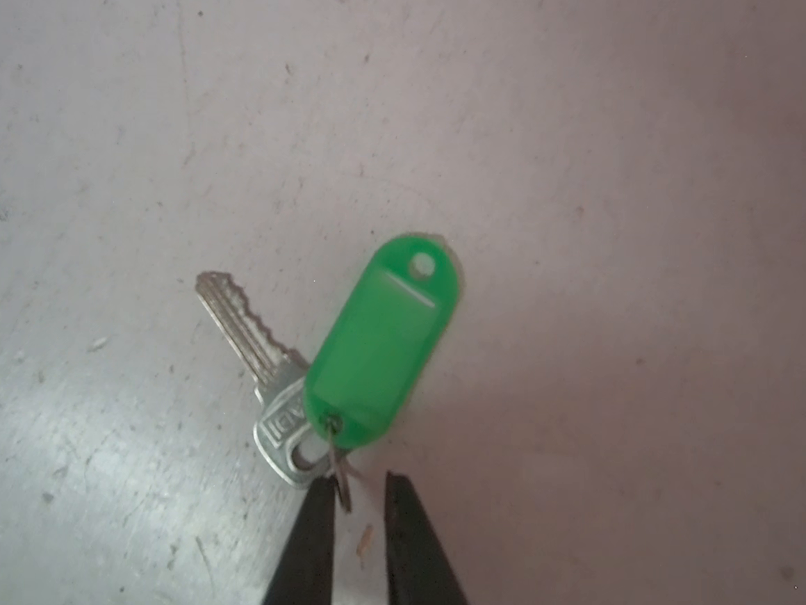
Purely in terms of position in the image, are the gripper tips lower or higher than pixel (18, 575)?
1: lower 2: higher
2: higher
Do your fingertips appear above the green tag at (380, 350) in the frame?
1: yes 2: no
2: no
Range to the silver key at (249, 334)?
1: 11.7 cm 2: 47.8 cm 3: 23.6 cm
1: 11.7 cm
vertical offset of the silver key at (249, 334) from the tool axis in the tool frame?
Up by 1.6 cm.
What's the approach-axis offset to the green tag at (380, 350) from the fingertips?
2.2 cm.
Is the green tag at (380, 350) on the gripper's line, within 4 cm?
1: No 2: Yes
2: Yes
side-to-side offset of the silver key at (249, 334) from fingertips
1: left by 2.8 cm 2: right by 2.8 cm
1: left by 2.8 cm
